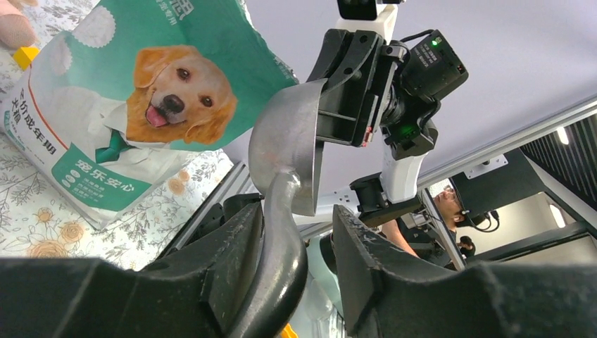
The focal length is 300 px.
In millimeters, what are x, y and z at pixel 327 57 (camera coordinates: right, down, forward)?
(25, -104, 274)

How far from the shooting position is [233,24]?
0.299 meters

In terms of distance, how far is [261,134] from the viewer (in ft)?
0.571

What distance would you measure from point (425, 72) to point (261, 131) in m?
0.222

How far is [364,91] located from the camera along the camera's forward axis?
0.886ft

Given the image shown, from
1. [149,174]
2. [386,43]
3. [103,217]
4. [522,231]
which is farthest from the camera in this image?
[522,231]

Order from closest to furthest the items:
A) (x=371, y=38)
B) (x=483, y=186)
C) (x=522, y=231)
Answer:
1. (x=371, y=38)
2. (x=483, y=186)
3. (x=522, y=231)

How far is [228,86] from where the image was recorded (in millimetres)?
320

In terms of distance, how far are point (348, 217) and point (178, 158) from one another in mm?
308

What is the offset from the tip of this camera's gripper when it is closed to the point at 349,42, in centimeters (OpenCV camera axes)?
(4.8, -13.7, 12.7)

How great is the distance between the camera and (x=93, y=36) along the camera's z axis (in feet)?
0.920

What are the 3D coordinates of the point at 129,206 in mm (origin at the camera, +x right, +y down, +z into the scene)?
(-248, 50, 437)

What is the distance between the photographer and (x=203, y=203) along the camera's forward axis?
667 millimetres

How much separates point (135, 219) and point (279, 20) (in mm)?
532

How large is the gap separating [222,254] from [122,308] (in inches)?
1.82

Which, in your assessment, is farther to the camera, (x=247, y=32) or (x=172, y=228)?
(x=172, y=228)

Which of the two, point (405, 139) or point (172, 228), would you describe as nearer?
point (405, 139)

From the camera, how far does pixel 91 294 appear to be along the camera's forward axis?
3.2 cm

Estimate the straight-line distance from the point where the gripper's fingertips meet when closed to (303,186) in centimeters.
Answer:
2.1

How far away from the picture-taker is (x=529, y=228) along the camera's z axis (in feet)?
10.468

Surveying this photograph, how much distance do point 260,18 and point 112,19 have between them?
19.33 inches

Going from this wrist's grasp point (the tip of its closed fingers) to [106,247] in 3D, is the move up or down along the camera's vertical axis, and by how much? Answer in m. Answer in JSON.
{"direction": "down", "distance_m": 0.093}

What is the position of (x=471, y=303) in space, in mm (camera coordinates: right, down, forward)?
(19, 15, 33)

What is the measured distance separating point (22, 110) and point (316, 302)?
76.6cm

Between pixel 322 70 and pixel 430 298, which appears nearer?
pixel 430 298

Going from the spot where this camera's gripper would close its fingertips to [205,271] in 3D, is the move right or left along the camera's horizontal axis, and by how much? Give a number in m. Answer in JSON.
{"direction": "left", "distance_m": 0.019}

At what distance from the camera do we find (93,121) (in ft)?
1.007
